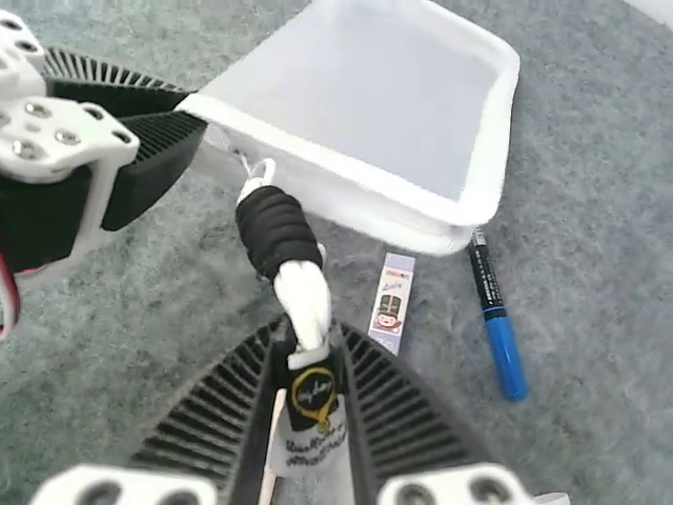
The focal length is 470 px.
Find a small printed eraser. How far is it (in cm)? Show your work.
Location: (391, 300)
Opposite edges: (374, 299), (407, 306)
Apparent size = sqrt((407 - 374)^2 + (306 - 299)^2) = 34 px
Physical size ≈ 1.7 cm
Distance = focal length * physical size / apparent size = 470 * 1.7 / 34 = 23.5 cm
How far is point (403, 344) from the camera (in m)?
0.241
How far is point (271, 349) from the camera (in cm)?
11.4
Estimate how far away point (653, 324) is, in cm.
26.0
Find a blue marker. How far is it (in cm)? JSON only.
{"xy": [496, 325], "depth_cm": 24.0}
